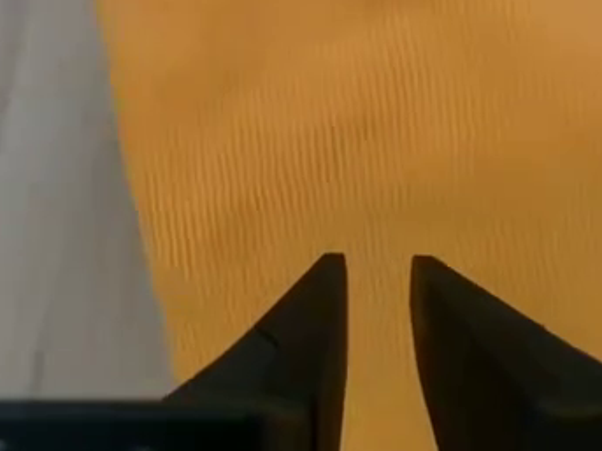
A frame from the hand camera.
(1) Measure how much further back the surface at 88,174 is relative to the surface at 509,392. (in m)
Solution: 0.094
(2) Give the depth of the surface at 590,185 relative to the camera. (in m)
Solution: 0.126
(3) The surface at 290,227 closer than 0.07 m to the lens?
Solution: no
(4) how far the surface at 350,51 from the surface at 509,392
(in m)
Solution: 0.094
(5) What's the depth to the surface at 293,193 in m?
Solution: 0.136
(6) does the camera sit more than 0.06 m from the surface at 350,51
Solution: yes
